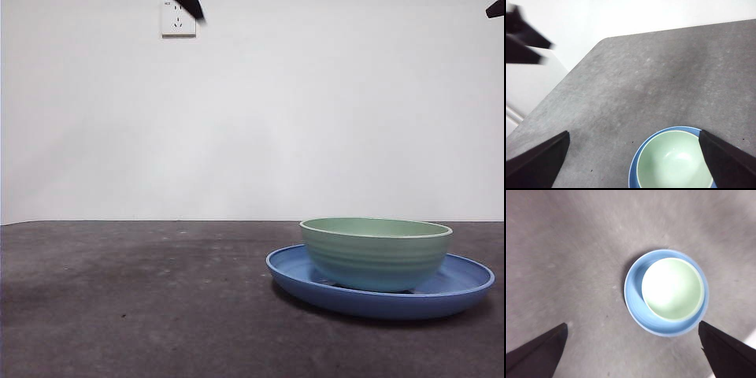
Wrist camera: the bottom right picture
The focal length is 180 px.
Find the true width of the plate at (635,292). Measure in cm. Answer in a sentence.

The estimated width of the plate at (635,292) is 20.3 cm.

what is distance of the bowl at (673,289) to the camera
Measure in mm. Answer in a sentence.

Seen from the camera, the bowl at (673,289) lies at a depth of 436 mm.

